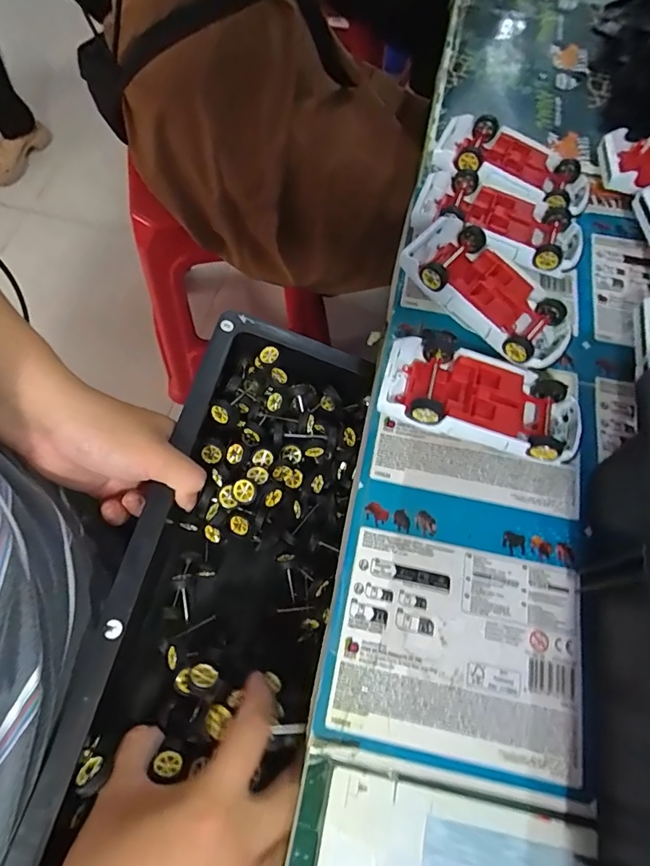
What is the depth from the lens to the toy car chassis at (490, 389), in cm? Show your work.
Edge pixels: (385, 368), (581, 422)
Physical size parallel to the image plane ~ 13.3 cm
Size in the image = sqrt((581 - 385)**2 + (422 - 368)**2) = 203 px
Focal length ~ 470 px
Depth = focal length * physical size / size in the image = 470 * 13.3 / 203 = 30.8 cm
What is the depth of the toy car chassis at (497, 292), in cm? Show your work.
Edge pixels: (405, 247), (572, 336)
Physical size parallel to the image plane ~ 13.7 cm
Size in the image = sqrt((572 - 405)**2 + (336 - 247)**2) = 189 px
Depth = focal length * physical size / size in the image = 470 * 13.7 / 189 = 34.1 cm
